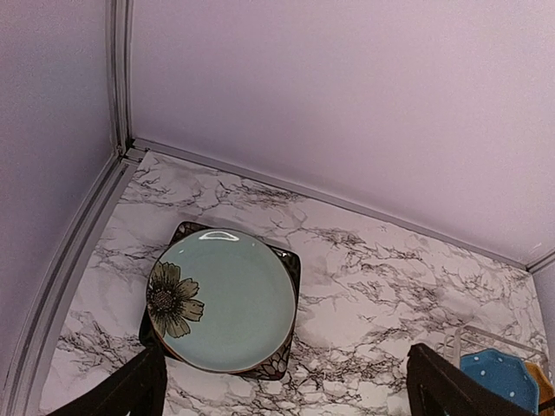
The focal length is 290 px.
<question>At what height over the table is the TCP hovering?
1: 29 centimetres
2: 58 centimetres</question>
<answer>1: 29 centimetres</answer>
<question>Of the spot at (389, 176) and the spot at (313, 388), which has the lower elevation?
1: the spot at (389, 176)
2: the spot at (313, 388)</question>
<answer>2: the spot at (313, 388)</answer>
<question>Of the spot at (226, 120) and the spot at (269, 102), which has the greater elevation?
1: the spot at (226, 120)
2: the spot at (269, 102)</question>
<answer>2: the spot at (269, 102)</answer>
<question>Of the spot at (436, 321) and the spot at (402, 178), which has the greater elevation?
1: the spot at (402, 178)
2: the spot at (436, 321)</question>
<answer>1: the spot at (402, 178)</answer>
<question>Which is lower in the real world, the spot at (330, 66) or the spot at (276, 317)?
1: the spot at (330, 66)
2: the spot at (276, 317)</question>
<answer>2: the spot at (276, 317)</answer>
